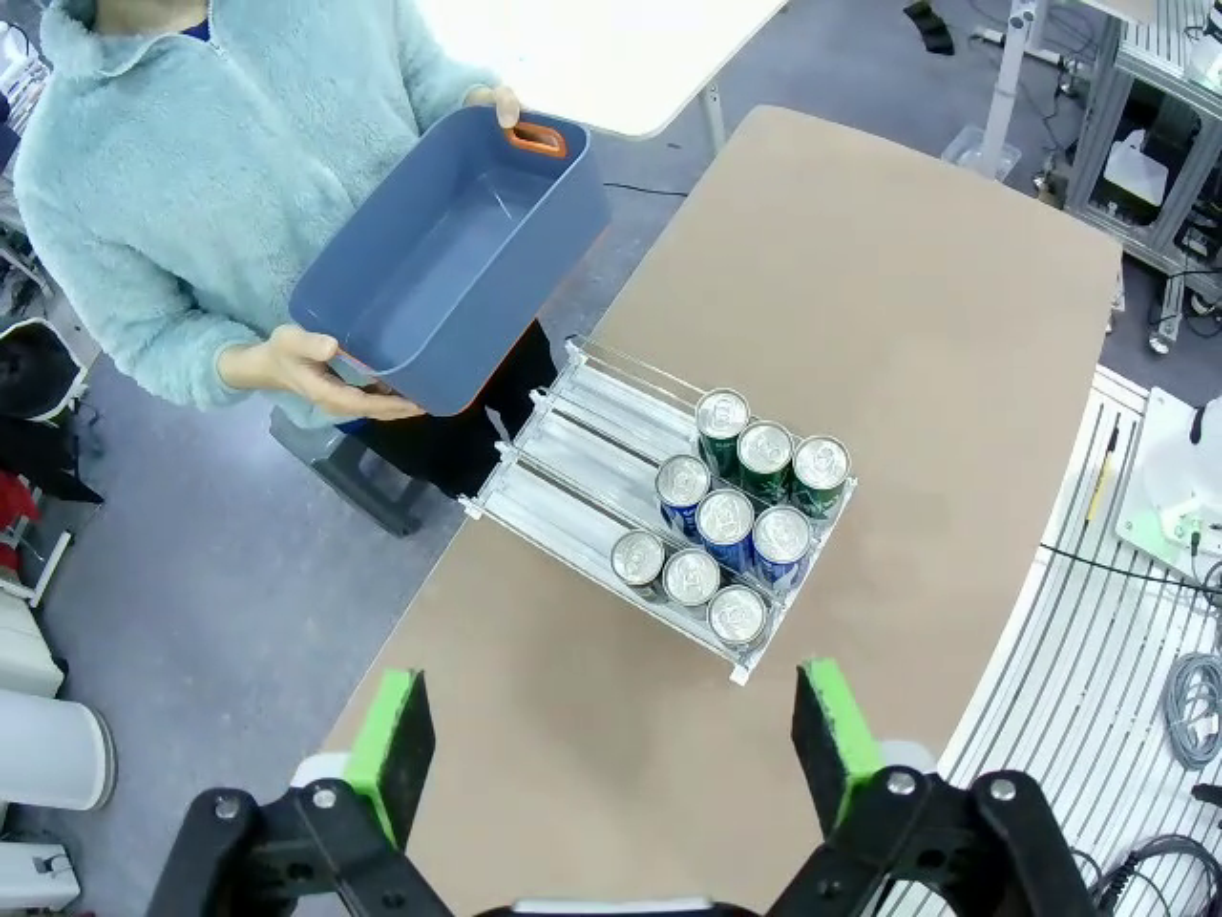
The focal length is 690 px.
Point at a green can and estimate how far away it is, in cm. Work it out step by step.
Position in the image: (821, 459)
Edge pixels: (795, 469), (844, 486)
Apparent size = sqrt((844 - 795)^2 + (486 - 469)^2) = 52 px
True size: about 4.6 cm
Depth = focal length * true size / apparent size = 690 * 4.6 / 52 = 61.0 cm
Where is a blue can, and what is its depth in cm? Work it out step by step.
Position in the image: (783, 535)
Edge pixels: (755, 549), (810, 549)
Apparent size = 810 - 755 = 55 px
True size: about 4.8 cm
Depth = focal length * true size / apparent size = 690 * 4.8 / 55 = 60.2 cm
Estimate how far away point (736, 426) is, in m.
0.623
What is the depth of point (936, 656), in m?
0.636
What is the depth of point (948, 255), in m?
0.792
